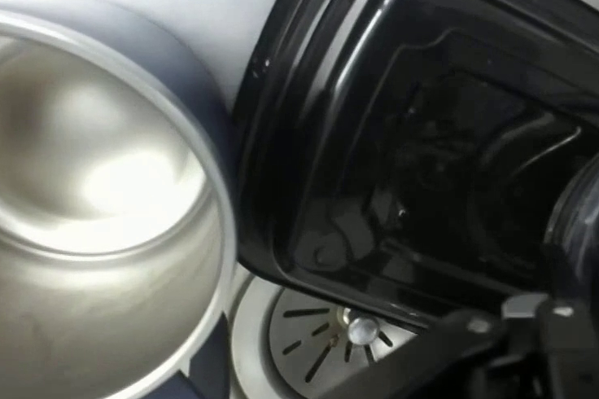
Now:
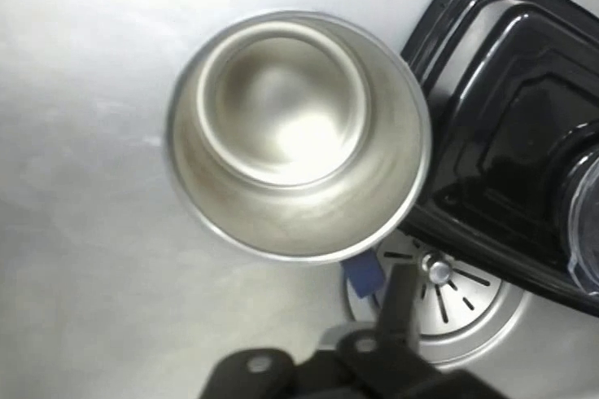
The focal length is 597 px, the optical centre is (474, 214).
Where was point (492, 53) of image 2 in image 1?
[362, 45]
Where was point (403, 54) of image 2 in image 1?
[255, 50]
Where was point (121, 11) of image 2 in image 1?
out of view
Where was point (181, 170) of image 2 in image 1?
out of view
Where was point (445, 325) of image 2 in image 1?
hidden
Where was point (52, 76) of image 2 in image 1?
out of view
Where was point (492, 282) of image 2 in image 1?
hidden
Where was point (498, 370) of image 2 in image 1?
out of view
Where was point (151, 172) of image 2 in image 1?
out of view
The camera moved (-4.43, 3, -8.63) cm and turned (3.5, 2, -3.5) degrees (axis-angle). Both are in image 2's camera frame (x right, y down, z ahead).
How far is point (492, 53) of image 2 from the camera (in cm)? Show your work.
Same point in image 1: (362, 45)
Lens distortion: small
Corrected for the turn = (362, 45) rotated by (-3.5, -2, 3.5) degrees = (352, 76)
Shift in x = 352 - 492 = -140 px
Pixels from centre = 352 - 474 = -122 px
Depth = (focal length · move right - pixels from centre · move ahead) / shift = (597 · (-4.43) - (-122) · (-8.63)) / (-140) = (-2644.71 - 1052.86) / (-140) = -3697.57 / (-140) = 26.4 cm
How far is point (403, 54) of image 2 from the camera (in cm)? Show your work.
Same point in image 1: (255, 50)
Lens distortion: small
Corrected for the turn = (255, 50) rotated by (-3.5, -2, 3.5) degrees = (244, 73)
Shift in x = 244 - 403 = -159 px
Pixels from centre = 244 - 474 = -230 px
Depth = (focal length · move right - pixels from centre · move ahead) / shift = (597 · (-4.43) - (-230) · (-8.63)) / (-159) = (-2644.71 - 1984.9) / (-159) = -4629.61 / (-159) = 29.1 cm
